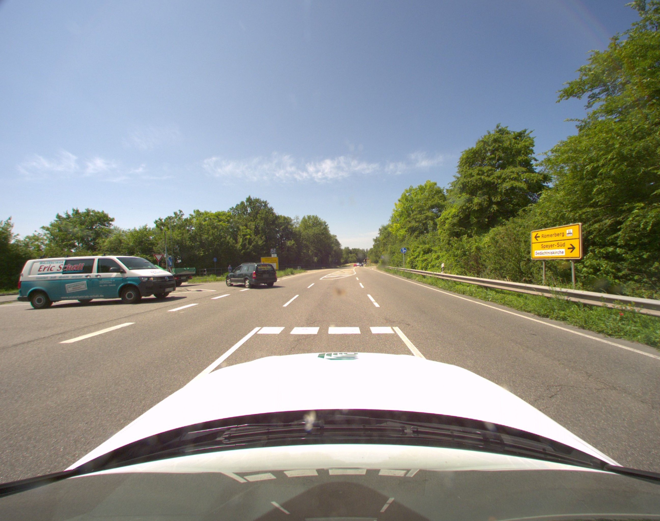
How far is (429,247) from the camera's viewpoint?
24491mm

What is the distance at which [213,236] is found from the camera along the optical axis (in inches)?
1495

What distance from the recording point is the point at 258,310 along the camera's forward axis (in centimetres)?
748

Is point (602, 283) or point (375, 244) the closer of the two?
point (602, 283)

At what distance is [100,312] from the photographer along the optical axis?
7921 mm

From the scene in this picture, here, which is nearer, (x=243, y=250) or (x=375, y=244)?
(x=243, y=250)

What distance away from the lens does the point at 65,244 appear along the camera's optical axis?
95.5 feet

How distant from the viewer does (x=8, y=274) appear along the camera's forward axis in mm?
24656

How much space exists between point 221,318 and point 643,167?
1228cm

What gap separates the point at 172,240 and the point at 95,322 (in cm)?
3165

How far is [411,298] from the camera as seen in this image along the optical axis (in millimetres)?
9571

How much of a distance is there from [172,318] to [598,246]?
13776 millimetres

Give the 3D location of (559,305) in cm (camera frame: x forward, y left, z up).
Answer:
(610, -554, -113)

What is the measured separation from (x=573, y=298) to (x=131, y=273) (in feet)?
46.2

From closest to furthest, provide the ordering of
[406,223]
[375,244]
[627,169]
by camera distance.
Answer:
[627,169] < [406,223] < [375,244]

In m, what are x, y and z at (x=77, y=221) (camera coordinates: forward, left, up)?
(33.81, 35.23, 5.13)

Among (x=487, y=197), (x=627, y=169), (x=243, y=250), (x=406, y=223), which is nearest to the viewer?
(x=627, y=169)

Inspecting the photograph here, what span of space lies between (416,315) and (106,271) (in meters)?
11.9

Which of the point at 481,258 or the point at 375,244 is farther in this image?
the point at 375,244

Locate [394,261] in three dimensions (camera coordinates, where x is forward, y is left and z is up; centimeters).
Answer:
(3596, -866, -30)

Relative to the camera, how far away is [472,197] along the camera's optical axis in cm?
1703

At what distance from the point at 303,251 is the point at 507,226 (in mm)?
53797

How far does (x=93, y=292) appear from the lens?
31.0 ft
